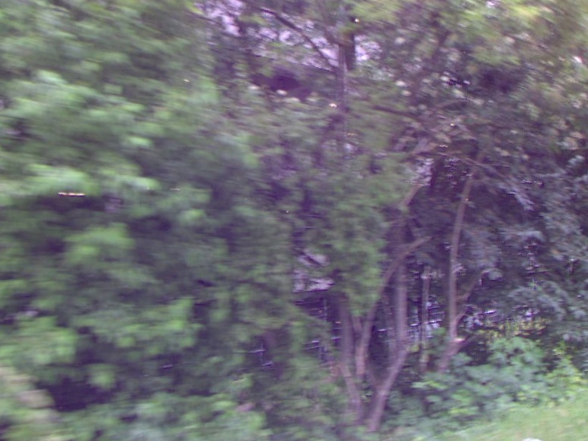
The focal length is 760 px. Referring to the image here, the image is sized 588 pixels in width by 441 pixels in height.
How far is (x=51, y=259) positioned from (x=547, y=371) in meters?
6.78

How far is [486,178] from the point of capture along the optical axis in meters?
8.61

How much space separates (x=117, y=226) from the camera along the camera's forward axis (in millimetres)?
5520

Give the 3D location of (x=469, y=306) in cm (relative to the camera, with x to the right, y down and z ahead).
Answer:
(230, 110, 1021)

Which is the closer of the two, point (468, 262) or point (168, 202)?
point (168, 202)

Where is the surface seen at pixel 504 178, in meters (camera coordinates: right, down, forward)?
(2.31, -0.44, 8.64)

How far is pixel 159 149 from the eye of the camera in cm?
604

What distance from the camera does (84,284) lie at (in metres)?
5.65

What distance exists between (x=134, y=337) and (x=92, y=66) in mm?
1960

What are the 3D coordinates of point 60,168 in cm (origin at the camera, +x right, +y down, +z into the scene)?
(-164, -35, 522)

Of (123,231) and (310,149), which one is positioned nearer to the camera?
(123,231)

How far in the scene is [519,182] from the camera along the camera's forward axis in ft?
27.9

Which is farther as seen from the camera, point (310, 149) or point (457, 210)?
point (457, 210)

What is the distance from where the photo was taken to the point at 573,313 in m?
8.76

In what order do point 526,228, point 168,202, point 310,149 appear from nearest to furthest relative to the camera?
point 168,202, point 310,149, point 526,228

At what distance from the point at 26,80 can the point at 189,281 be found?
10.3ft

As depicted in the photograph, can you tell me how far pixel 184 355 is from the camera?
6664 mm

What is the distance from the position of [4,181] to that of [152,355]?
251 cm

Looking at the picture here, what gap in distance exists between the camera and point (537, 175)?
815 cm

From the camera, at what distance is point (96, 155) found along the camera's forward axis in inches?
193

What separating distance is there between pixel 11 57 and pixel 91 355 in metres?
2.35

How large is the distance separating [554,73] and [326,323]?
339 cm

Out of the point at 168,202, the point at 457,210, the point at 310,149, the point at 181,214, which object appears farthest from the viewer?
the point at 457,210
